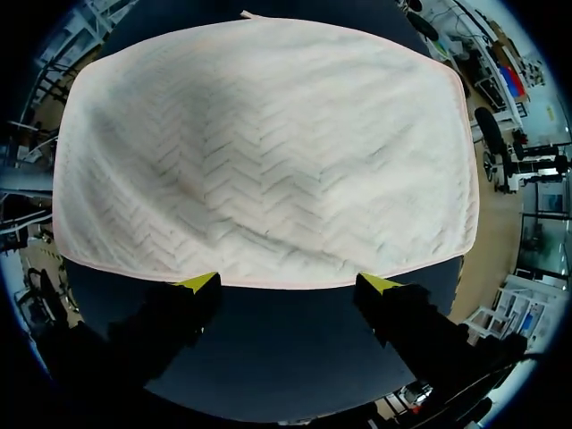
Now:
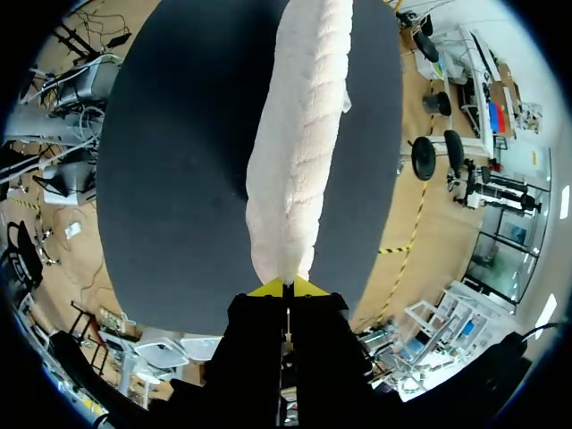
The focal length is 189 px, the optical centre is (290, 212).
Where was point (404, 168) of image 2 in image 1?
hidden
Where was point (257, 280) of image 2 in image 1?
hidden
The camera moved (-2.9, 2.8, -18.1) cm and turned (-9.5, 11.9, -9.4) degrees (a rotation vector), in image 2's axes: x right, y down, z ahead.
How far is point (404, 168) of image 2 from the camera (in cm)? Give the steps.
Match in image 1: hidden, so can't triangulate
Estimated depth: about 135.4 cm
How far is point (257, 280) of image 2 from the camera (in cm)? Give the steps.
Match in image 1: hidden, so can't triangulate
Estimated depth: about 37.7 cm
